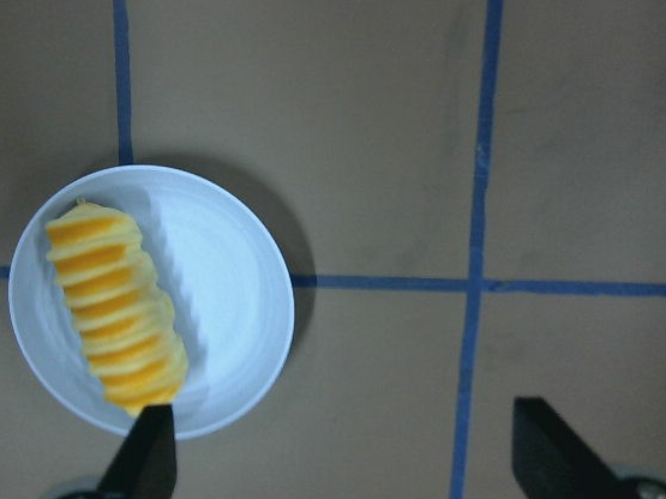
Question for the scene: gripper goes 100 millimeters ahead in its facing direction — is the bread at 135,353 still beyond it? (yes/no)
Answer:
yes
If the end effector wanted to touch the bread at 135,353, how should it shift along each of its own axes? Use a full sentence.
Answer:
Move the gripper 123 millimeters left, 61 millimeters down and 209 millimeters forward.
